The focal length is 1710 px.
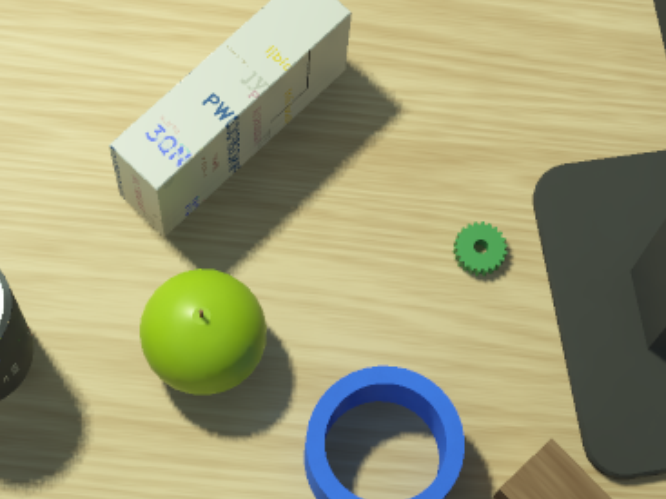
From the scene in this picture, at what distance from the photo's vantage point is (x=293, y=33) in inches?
43.22

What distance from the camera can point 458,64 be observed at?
1.194 meters

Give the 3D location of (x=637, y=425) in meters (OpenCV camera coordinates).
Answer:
(0.199, 0.115, 1.107)

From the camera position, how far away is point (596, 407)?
1.109 metres

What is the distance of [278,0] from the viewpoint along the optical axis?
1.105m

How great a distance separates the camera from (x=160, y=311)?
1060mm

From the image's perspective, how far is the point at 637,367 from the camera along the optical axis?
1.119 metres

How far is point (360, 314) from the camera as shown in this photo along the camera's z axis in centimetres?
113.3

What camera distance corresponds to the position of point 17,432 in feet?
3.606

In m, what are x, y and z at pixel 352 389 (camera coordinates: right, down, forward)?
(0.012, 0.087, 1.068)

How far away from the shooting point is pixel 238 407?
111.0 centimetres
